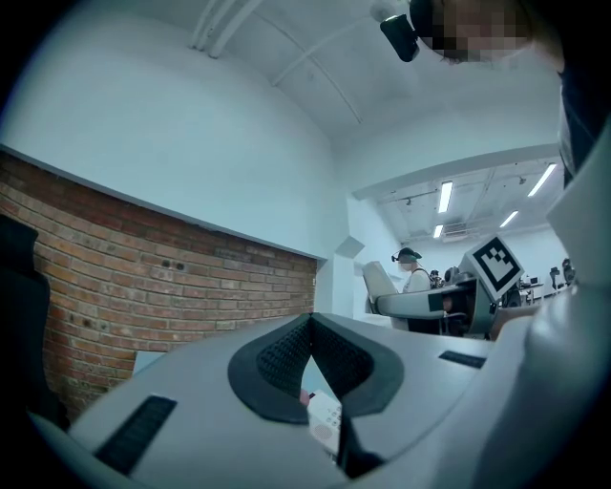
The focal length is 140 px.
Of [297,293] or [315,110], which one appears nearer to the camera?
[297,293]

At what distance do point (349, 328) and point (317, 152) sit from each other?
1.728 metres

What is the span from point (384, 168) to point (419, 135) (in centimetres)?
57.1

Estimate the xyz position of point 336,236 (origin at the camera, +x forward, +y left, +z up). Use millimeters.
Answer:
(1263, -263, 63)

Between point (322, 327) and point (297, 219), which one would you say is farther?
point (297, 219)

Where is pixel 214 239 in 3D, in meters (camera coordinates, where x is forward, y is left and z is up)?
(0.721, 0.514, 0.023)

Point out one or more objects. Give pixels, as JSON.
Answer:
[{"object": "cap", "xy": [409, 254]}]

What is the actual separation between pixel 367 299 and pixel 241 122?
262.4cm

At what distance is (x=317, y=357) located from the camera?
3.73 inches

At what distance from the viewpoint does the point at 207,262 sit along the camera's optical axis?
2.223 feet

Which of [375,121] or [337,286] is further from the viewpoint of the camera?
[375,121]

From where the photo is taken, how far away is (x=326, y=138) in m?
1.705

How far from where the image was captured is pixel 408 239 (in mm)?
5008

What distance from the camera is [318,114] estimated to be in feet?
4.695

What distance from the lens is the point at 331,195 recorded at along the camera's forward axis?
4.635 feet

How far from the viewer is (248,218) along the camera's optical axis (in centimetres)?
75.4

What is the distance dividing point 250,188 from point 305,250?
22.56 inches

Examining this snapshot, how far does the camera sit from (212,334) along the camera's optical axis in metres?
0.614
